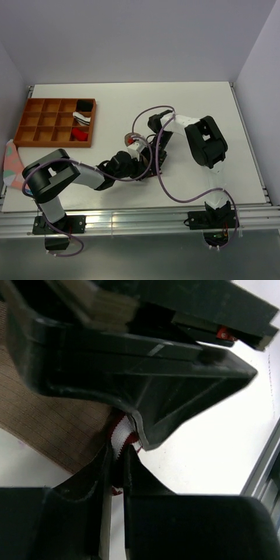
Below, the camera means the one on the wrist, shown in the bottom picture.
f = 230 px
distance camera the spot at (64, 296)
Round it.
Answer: approximately 4 cm
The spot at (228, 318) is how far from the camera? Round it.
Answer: approximately 7 cm
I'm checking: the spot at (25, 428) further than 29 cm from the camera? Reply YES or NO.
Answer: NO
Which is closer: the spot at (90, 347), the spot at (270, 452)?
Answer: the spot at (90, 347)
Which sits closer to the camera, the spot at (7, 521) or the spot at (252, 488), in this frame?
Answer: the spot at (7, 521)
